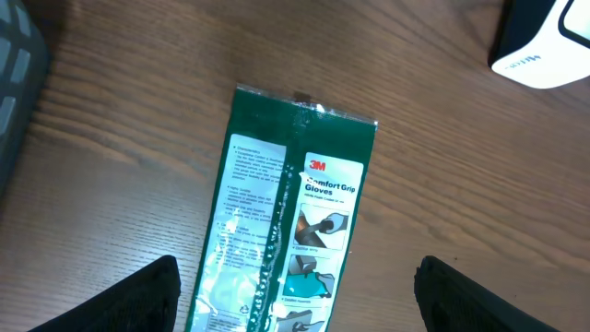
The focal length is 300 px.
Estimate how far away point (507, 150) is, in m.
0.350
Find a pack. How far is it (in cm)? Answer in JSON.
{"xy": [287, 184], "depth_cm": 27.4}
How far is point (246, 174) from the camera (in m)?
0.267
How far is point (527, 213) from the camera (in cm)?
36.4
